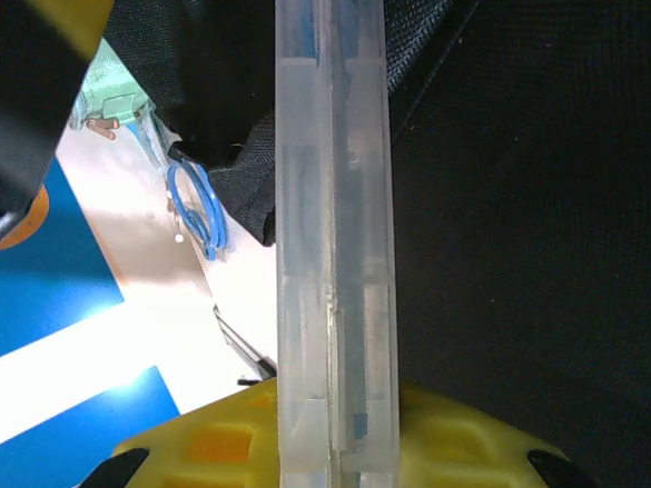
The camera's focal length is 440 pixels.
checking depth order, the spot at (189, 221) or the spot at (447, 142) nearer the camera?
The spot at (447, 142)
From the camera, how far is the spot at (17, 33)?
8.8 centimetres
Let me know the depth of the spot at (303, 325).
6.3 centimetres
